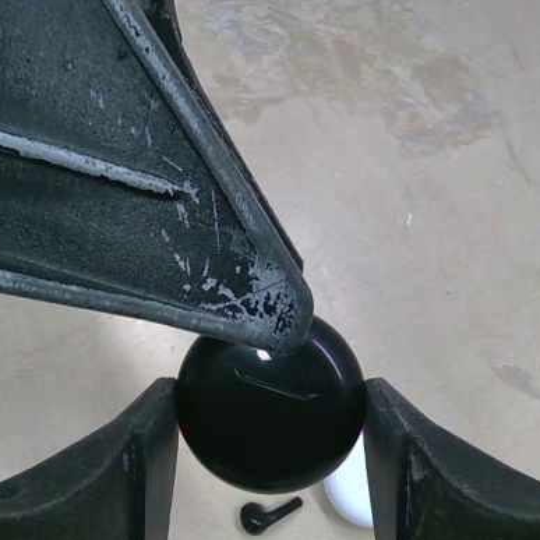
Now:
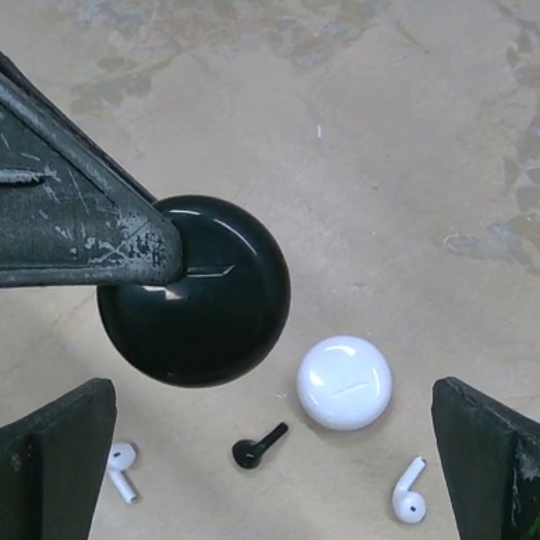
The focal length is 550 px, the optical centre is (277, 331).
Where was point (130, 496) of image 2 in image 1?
hidden
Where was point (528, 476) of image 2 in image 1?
on the gripper
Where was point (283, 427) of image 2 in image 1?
[298, 502]
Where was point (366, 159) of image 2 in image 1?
[446, 262]
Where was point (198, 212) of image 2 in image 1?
moved
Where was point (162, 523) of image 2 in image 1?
out of view
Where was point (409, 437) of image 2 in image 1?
out of view
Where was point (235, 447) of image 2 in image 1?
[244, 507]
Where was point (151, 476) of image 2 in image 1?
hidden
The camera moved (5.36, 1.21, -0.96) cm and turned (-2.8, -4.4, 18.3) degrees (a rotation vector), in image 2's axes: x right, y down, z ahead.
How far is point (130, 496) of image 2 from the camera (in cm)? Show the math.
Same point in image 1: hidden, so can't triangulate
Estimated depth ≈ 29.1 cm
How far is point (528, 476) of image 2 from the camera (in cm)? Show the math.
Same point in image 1: it moves with the camera, so can't triangulate
Estimated depth ≈ 9.2 cm
